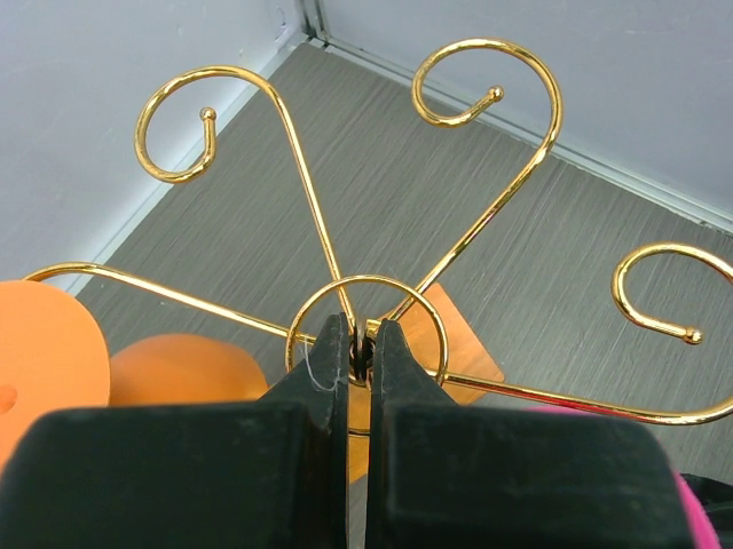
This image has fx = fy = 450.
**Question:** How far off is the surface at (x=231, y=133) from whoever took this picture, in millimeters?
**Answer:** 600 millimeters.

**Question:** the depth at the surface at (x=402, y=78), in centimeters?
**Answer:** 61 centimeters.

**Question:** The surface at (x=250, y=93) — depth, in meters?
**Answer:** 0.62 meters.

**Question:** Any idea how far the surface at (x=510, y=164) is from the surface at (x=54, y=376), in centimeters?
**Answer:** 52 centimeters.

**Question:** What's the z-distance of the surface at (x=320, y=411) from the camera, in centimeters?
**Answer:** 7 centimeters.

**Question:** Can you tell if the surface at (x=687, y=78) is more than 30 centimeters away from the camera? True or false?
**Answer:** True.

